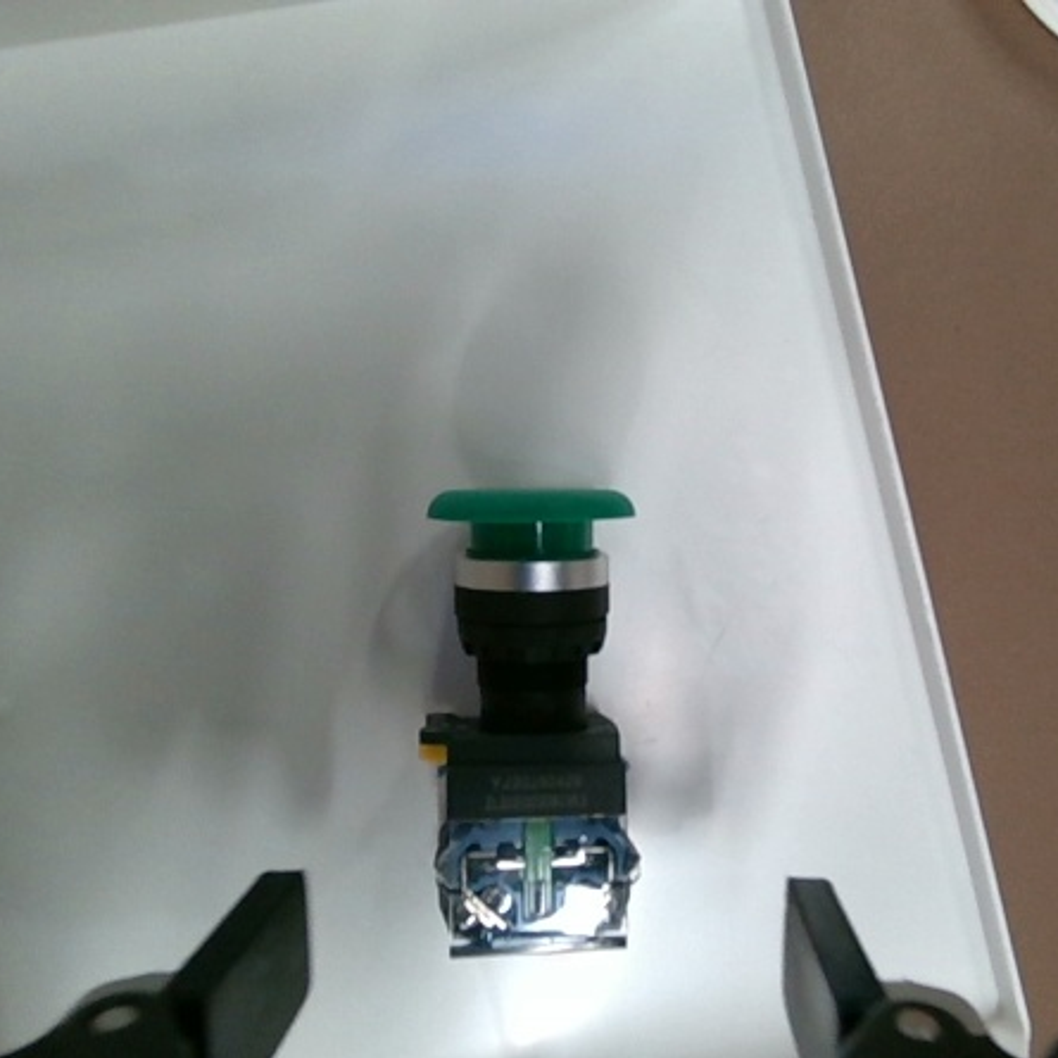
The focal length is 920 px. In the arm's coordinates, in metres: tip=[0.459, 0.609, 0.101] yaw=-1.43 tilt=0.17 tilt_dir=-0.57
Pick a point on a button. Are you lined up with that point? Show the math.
Button: at (536, 716)
Where the gripper would land: (547, 863)
Offset right in the picture ≈ -0.002 m
Offset up in the picture ≈ 0.031 m
Picture right, in the arm's axes = (cos(yaw), sin(yaw)) = (cos(-1.43), sin(-1.43)) = (0.140, -0.990)
Picture up, in the arm's axes = (-sin(yaw), cos(yaw)) = (0.990, 0.140)
Move = offset right · picture right + offset up · picture up = -0.002 · (0.140, -0.990) + 0.031 · (0.990, 0.140) = (0.030, 0.006) m
New position = tip + move = (0.459, 0.609) + (0.030, 0.006) = (0.489, 0.615) m
Distance to move = √(0.030² + 0.006²) = 0.031 m
Lined up (within 0.02 m)? 0.031 ≥ 0.02, so no
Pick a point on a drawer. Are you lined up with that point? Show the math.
Drawer: at (160, 360)
Where the gripper would land: (547, 863)
Offset right in the picture ≈ -0.083 m
Offset up in the picture ≈ 0.109 m
Picture right, in the arm's axes = (cos(yaw), sin(yaw)) = (cos(-1.43), sin(-1.43)) = (0.140, -0.990)
Picture up, in the arm's axes = (-sin(yaw), cos(yaw)) = (0.990, 0.140)
Move = offset right · picture right + offset up · picture up = -0.083 · (0.140, -0.990) + 0.109 · (0.990, 0.140) = (0.096, 0.097) m
New position = tip + move = (0.459, 0.609) + (0.096, 0.097) = (0.555, 0.706) m
Distance to move = √(0.096² + 0.097²) = 0.136 m
Lined up (within 0.02 m)? 0.136 ≥ 0.02, so no
